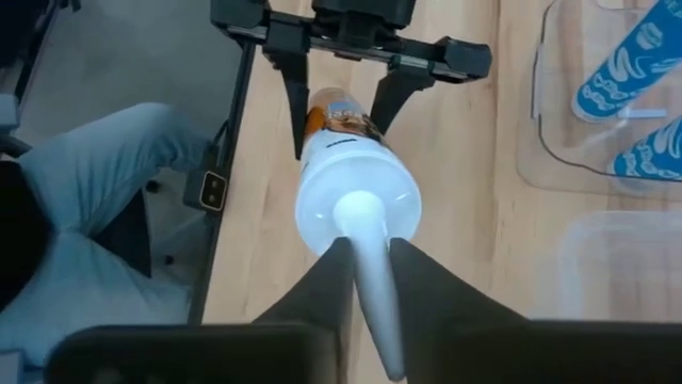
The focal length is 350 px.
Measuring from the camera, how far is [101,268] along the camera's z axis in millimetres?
710

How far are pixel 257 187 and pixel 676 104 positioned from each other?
0.488 m

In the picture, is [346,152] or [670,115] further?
[670,115]

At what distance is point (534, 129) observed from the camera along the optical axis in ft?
1.300

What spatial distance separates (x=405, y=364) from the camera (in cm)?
8.5

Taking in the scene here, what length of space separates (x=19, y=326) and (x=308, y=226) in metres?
0.785

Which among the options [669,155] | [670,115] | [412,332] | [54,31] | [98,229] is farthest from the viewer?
[54,31]

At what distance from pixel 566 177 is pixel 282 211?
33.0 centimetres

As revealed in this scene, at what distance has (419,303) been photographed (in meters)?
0.073

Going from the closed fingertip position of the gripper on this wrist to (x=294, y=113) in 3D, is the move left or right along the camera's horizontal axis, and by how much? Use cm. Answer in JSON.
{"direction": "left", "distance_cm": 4.0}

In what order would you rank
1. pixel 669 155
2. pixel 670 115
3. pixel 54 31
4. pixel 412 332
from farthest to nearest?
pixel 54 31, pixel 670 115, pixel 669 155, pixel 412 332

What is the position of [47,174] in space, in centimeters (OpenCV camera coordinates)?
(-61.9, -3.9, 72.9)

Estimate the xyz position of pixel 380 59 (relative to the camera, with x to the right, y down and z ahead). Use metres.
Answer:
(0.029, -0.090, 0.233)

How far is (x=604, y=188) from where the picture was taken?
36.6 cm

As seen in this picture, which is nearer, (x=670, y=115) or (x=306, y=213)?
(x=306, y=213)

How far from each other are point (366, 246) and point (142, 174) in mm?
915

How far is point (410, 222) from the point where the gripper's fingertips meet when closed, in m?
0.026

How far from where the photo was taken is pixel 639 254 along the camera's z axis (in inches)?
13.61

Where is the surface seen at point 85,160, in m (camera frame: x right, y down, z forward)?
(-0.570, -0.073, 0.774)

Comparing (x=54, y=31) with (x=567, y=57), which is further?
(x=54, y=31)

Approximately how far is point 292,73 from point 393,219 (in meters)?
0.144

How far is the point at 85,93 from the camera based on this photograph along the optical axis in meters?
1.752

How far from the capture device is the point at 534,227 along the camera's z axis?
372 millimetres

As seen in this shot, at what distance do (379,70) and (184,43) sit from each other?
5.179 ft

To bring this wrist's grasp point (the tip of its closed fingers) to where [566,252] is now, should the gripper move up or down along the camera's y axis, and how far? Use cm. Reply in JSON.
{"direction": "down", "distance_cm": 2.2}

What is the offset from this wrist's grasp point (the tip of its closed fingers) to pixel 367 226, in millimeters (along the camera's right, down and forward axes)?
(-1, -8, 2)

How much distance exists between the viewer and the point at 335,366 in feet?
0.165
